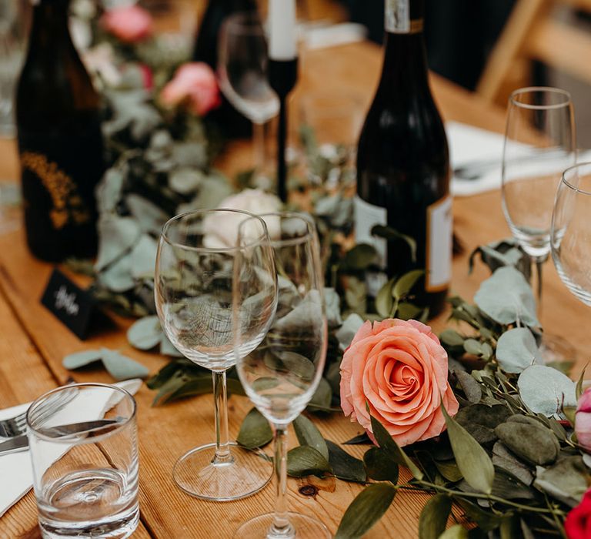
Q1. Please report how much more distance separates the camera from the spot at pixel 400,122 than from the wine glass stem at 282,487.
A1. by 29.8 centimetres

Q2. What's the camera depth reading for the clear wine glass at 210,329?
A2. Approximately 82.3 centimetres.

Q3. In terms of distance from the camera, by what margin does the black place card at 70,304 exceed the empty wine glass at 286,361?
A3. My estimate is 35.4 centimetres.

Q4. Give the 3D distance separating the empty wine glass at 286,361 and the pink rose at 396,380.
A4. That's roughly 12.2 centimetres.

Q5. Tell me which of the spot at pixel 385,236 and the pink rose at 396,380 sits nearer to the lens.
A5. The pink rose at 396,380 is closer.

Q6. distance from camera to the spot at pixel 173,297?
A6. Roughly 82.2 centimetres.

